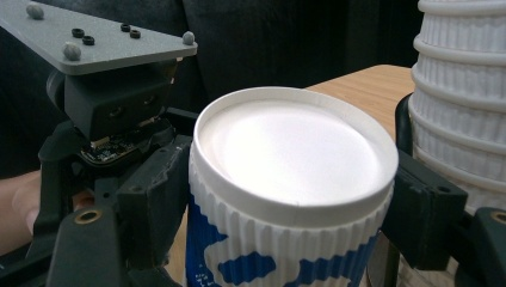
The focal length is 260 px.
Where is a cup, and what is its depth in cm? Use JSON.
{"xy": [294, 159], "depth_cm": 6.6}
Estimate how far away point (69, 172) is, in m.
0.126
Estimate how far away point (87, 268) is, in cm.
4.7
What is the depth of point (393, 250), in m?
0.132
